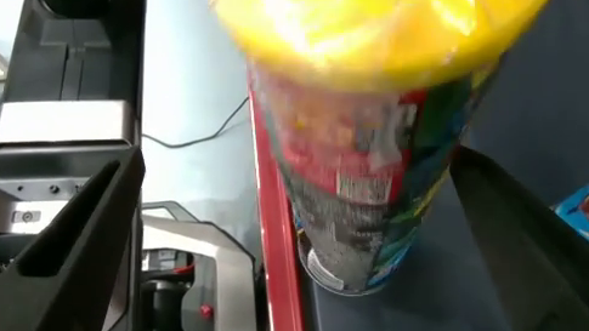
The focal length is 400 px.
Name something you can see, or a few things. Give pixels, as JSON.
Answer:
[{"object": "can", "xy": [374, 138]}]

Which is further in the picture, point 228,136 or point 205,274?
point 228,136

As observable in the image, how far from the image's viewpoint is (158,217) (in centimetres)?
98.4

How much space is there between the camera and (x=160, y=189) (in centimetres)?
124.7

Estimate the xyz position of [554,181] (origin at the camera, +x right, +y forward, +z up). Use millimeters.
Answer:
(188, 301, -12)

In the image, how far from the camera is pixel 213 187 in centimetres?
124.4

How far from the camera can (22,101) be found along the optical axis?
0.408 m

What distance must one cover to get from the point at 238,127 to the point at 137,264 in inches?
37.48

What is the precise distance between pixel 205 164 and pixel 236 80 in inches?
13.08

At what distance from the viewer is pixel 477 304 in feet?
0.856

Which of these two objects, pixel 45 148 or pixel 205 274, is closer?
pixel 45 148

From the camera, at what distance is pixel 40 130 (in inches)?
15.69

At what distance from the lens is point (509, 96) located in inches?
13.01

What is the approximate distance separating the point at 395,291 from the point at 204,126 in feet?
3.776

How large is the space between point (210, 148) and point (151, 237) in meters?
0.417

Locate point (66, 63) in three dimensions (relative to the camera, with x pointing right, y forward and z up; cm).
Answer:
(-26.4, 43.7, 11.8)

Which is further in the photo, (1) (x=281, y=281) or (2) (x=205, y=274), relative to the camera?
(2) (x=205, y=274)

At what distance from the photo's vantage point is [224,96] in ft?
4.499
